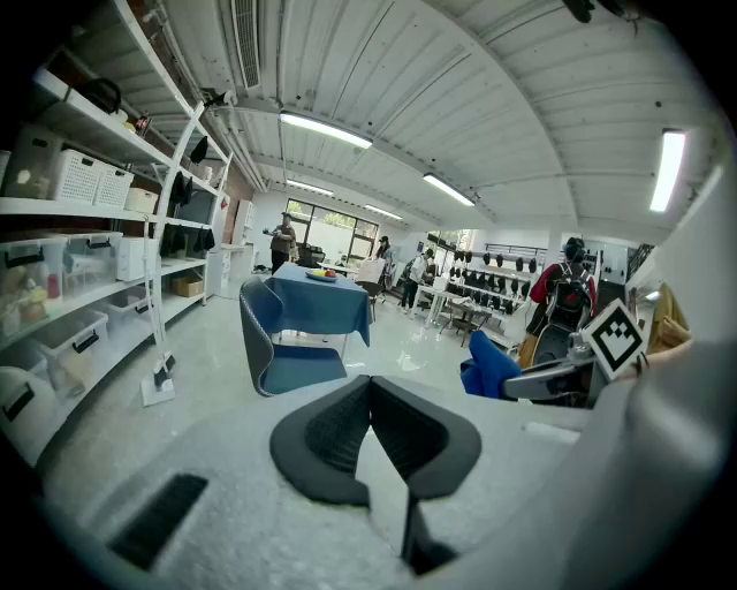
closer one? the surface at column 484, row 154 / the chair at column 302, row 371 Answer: The chair at column 302, row 371 is in front.
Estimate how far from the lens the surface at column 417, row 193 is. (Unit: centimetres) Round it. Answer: Somewhere near 400 cm.
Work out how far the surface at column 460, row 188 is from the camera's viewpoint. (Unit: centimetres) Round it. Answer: Maybe 321 cm.
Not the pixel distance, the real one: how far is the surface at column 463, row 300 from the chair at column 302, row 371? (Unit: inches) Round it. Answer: roughly 131 in
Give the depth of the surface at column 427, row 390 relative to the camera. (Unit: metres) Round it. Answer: It's 0.08 m away.
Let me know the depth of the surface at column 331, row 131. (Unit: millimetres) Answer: Around 1730 mm.
